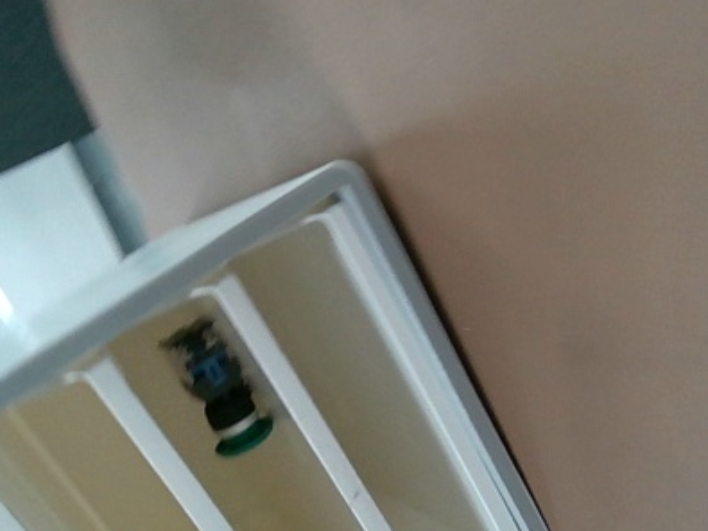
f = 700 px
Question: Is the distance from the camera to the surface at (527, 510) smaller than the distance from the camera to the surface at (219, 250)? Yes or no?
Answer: No.

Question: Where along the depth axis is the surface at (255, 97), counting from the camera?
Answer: Depth: 0.415 m.

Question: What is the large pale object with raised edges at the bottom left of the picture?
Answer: A divided tray or bin

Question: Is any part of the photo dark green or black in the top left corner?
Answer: Yes, there is a dark patch.

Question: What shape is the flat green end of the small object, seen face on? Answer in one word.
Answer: Round

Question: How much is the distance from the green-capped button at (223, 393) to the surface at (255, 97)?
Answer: That's roughly 0.173 m.

